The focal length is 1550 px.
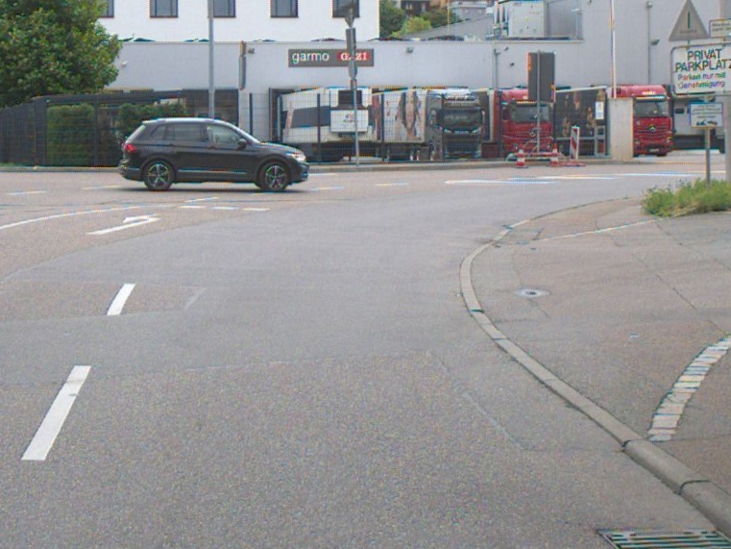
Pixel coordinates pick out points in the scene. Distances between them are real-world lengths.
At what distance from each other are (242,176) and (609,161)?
22.8 m

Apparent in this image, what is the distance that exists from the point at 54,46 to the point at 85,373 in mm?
52185

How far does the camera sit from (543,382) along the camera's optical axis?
10.2 m

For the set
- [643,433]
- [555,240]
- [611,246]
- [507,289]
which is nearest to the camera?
[643,433]

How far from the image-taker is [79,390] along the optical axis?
934 centimetres

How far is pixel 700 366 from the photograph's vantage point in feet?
34.1

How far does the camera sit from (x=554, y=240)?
2318 cm

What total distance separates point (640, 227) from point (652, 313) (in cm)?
1153

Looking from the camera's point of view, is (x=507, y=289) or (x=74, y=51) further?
(x=74, y=51)

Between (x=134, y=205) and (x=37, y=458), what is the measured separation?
2439 cm

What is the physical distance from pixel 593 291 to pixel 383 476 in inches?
336

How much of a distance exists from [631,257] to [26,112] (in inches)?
1421

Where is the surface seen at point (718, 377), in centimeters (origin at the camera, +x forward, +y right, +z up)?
(991, 218, -60)

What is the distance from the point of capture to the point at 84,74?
61.3m

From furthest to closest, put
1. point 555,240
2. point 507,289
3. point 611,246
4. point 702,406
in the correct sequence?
point 555,240 → point 611,246 → point 507,289 → point 702,406

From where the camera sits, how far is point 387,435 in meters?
8.29

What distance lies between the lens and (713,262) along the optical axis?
18412 millimetres

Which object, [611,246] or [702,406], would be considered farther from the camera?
[611,246]

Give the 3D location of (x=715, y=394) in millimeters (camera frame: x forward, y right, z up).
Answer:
(9416, 2044, -663)

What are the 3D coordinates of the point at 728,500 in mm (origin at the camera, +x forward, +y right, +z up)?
(6933, 1553, -918)

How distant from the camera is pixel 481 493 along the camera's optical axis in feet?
23.2

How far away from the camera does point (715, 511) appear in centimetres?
687
